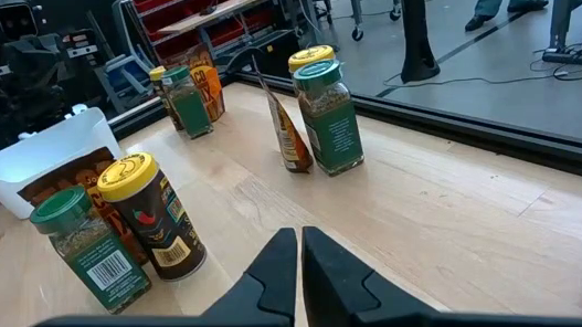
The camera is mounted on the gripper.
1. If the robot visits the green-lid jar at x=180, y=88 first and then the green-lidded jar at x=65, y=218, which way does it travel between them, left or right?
left
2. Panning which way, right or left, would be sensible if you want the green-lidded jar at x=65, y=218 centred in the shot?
left
